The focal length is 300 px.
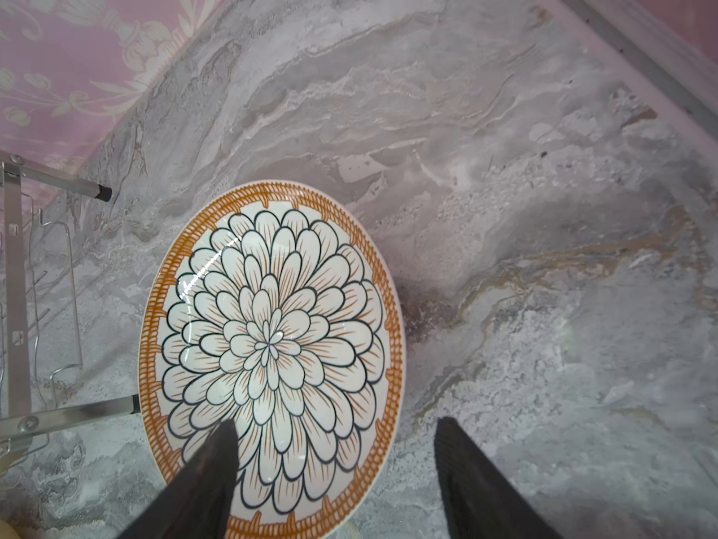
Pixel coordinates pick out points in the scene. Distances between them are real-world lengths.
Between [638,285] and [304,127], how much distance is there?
0.229m

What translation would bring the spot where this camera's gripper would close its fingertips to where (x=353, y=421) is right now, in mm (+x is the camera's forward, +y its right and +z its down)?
(87, 4, 35)

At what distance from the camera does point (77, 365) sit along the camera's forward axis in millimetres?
307

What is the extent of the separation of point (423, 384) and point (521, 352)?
0.055 metres

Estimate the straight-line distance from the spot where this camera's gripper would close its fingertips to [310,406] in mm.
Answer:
118

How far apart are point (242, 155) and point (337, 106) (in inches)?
3.75

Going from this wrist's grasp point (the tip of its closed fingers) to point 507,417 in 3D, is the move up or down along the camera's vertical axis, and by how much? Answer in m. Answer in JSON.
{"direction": "down", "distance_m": 0.023}

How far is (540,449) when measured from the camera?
16.0 cm

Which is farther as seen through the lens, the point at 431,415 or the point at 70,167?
the point at 70,167

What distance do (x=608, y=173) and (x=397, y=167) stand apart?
0.368 ft

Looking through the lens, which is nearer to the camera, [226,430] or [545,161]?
[226,430]

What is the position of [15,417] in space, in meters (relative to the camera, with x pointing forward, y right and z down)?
(0.189, -0.237, 0.095)

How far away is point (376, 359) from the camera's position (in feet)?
0.582

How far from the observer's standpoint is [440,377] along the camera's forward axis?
181 millimetres

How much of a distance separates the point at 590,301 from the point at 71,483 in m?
0.465

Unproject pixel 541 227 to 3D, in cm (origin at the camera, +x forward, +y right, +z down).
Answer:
(17.4, 9.8, -2.1)

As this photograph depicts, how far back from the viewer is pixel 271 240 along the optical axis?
0.740 feet

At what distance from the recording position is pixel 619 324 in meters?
0.157

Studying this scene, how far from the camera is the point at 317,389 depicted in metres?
0.205

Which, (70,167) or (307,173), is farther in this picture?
(70,167)

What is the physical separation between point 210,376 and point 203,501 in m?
0.184

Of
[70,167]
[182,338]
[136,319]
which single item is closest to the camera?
[182,338]

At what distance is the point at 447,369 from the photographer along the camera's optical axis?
0.593 ft

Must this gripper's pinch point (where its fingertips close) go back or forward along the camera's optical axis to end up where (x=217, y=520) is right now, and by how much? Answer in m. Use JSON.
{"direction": "back", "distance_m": 0.018}

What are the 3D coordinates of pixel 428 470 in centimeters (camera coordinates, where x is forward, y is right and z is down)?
(17.7, 3.9, 10.6)

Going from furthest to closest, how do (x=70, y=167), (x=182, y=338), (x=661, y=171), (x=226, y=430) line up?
1. (x=70, y=167)
2. (x=182, y=338)
3. (x=661, y=171)
4. (x=226, y=430)

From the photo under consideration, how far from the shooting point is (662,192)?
15.9cm
